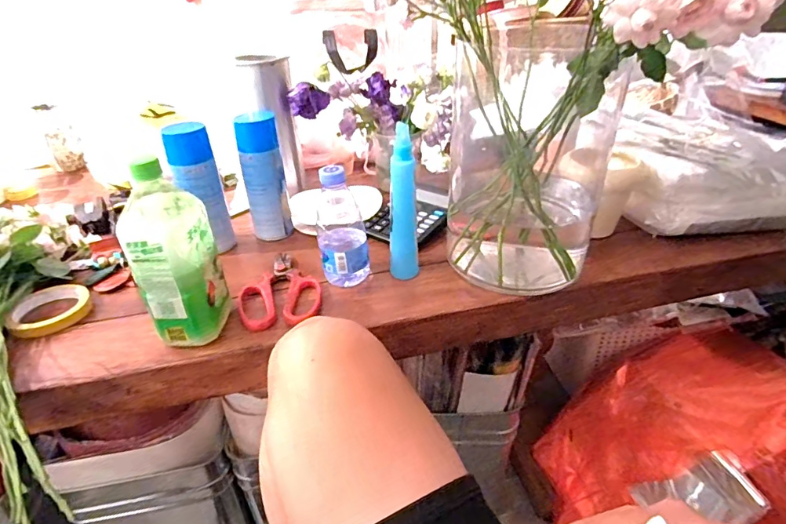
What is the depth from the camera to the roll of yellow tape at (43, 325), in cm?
60.4
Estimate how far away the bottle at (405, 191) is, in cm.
60.0
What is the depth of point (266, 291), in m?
0.615
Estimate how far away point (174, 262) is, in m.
0.470
